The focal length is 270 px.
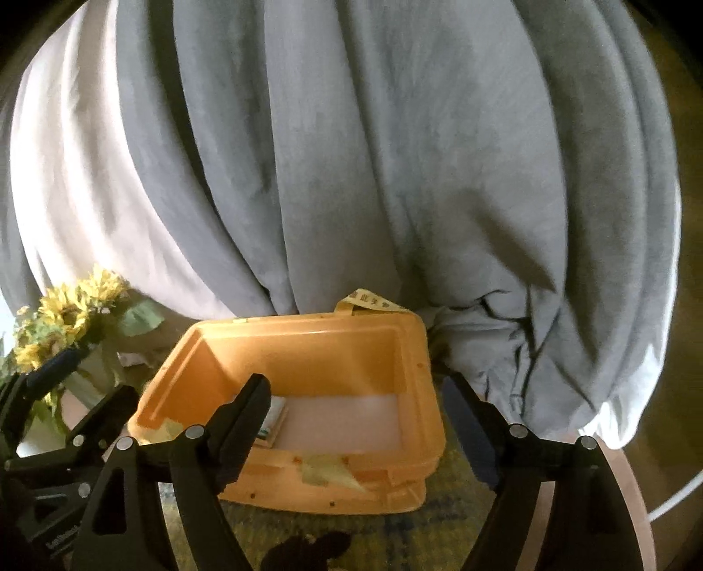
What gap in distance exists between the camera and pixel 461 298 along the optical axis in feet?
1.157

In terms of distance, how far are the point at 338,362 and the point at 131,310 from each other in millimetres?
347

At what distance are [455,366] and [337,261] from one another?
220 millimetres

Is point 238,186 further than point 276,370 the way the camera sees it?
No

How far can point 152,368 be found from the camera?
1.370 feet

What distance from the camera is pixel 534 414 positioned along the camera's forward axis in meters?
0.275

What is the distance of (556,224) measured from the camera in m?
0.188

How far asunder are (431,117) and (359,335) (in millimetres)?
247

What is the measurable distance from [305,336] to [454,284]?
0.199 meters

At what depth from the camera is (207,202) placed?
0.270 metres

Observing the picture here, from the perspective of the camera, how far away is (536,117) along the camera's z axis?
145 millimetres

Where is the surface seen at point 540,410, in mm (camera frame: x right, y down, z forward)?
(235, 138, 268)

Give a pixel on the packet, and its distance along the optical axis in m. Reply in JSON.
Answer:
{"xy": [275, 417], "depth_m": 0.315}

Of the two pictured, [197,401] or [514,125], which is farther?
[197,401]

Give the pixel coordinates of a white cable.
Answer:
[677,496]

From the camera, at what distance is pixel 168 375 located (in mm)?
245

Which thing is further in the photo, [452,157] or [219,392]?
[219,392]

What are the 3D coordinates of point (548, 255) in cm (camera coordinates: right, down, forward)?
(18.3, -4.4, 20.9)

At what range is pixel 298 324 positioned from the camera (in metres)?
0.314
